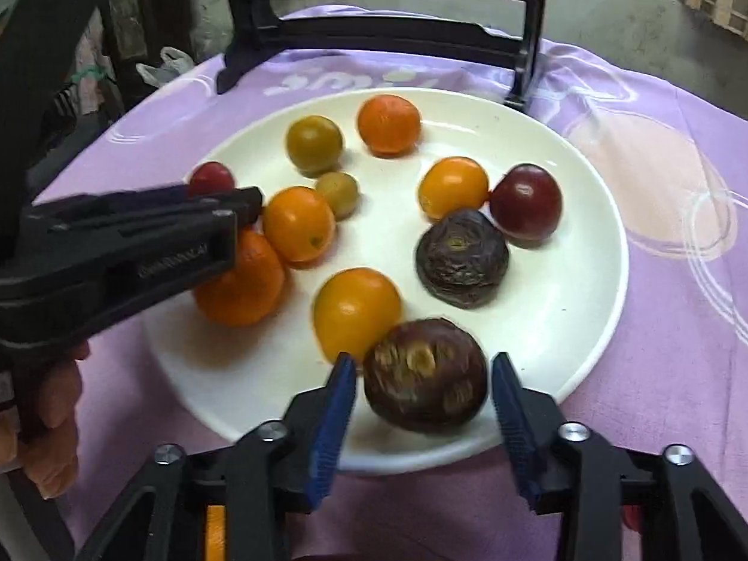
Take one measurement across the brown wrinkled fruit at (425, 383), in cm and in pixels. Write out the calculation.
Real size ≈ 3.9 cm
Edges: (423, 319), (427, 432)
Size in pixels = sqrt((427 - 423)^2 + (432 - 319)^2) = 113 px
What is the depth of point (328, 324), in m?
0.134
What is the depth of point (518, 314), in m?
0.167
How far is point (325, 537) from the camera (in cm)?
11.3
